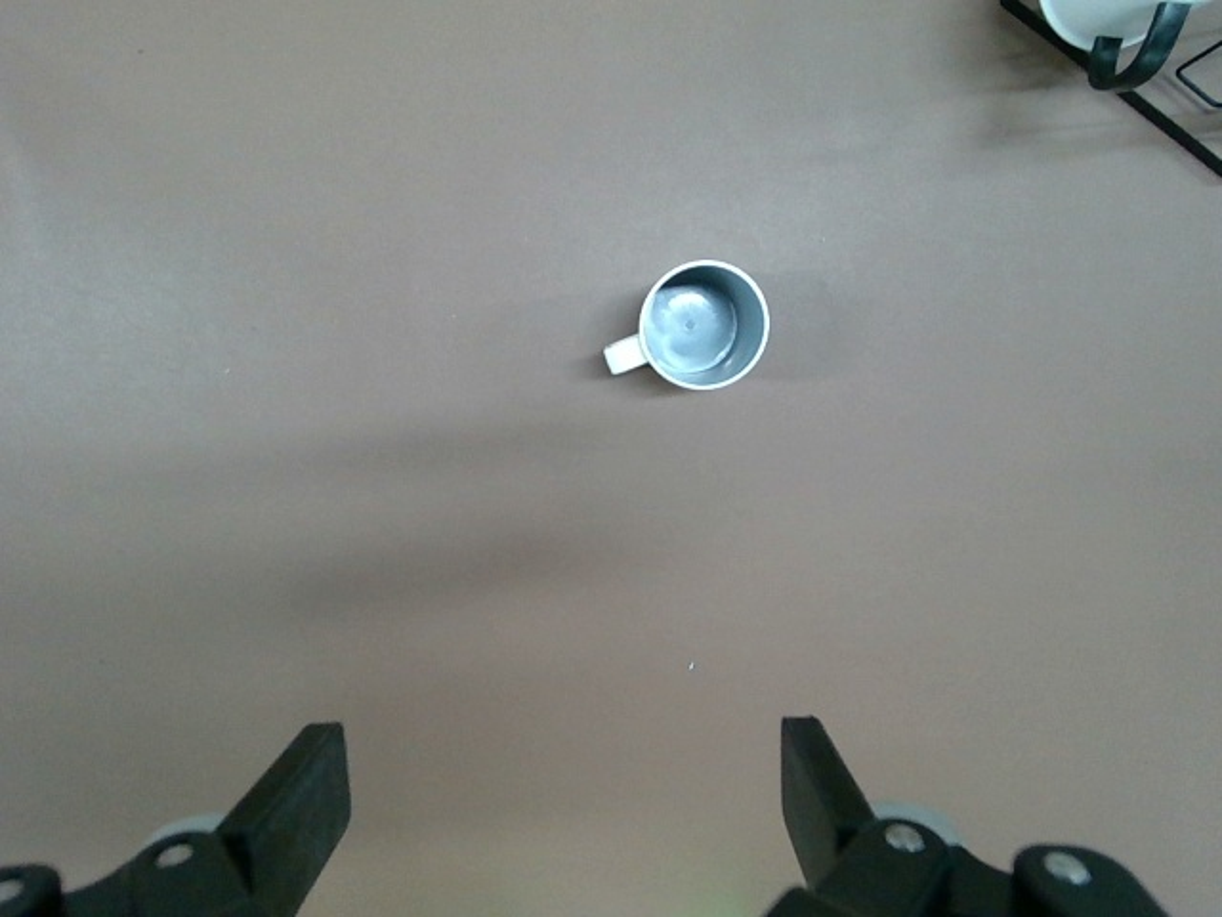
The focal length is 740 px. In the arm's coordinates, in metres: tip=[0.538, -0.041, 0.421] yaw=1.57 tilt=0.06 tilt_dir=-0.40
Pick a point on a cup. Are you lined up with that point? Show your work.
Cup: pixel (701, 335)
Spot straight below the gripper: (610, 443)
Error right in the image ≈ 0.071 m
Error up in the image ≈ 0.084 m
Image right, in the arm's axes = (cos(yaw), sin(yaw)) = (cos(1.57), sin(1.57)) = (0.001, 1.000)
Image up, in the arm's axes = (-sin(yaw), cos(yaw)) = (-1.000, 0.001)
Move = error right * image right + error up * image up = 0.071 * (0.001, 1.000) + 0.084 * (-1.000, 0.001) = (-0.084, 0.071) m
Goal = tip + move = (0.538, -0.041) + (-0.084, 0.071) = (0.454, 0.030) m
Length of the move = sqrt((-0.084)^2 + 0.071^2) = 0.110 m
Lined up (within 0.02 m)? 0.110 >= 0.02, so no
